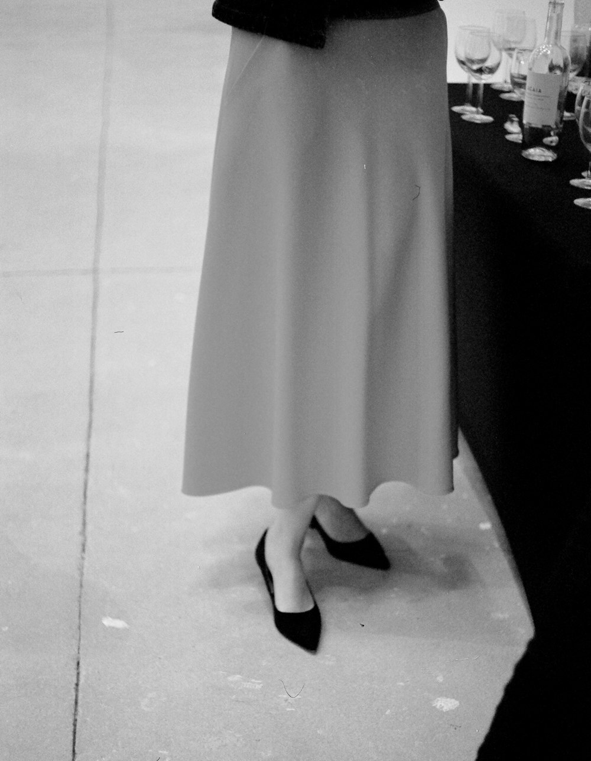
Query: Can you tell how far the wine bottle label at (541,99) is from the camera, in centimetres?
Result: around 234 centimetres
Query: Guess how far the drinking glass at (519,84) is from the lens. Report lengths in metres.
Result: around 2.63 metres
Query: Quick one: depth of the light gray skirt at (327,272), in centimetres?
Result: around 214 centimetres
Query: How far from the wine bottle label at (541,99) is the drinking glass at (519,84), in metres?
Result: around 0.29 metres
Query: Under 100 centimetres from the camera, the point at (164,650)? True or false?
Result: false
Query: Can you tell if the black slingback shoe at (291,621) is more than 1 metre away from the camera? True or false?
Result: true
